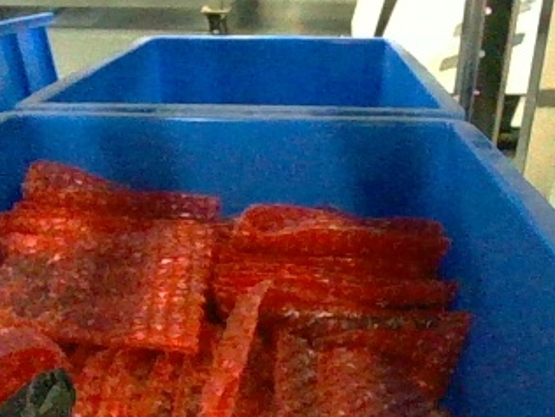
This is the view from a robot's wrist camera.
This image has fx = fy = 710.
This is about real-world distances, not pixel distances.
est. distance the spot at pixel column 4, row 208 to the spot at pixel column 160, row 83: 509 mm
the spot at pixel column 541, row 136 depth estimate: 807 mm
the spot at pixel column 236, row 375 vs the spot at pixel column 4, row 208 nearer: The spot at pixel column 236, row 375
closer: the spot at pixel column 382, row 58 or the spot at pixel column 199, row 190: The spot at pixel column 199, row 190
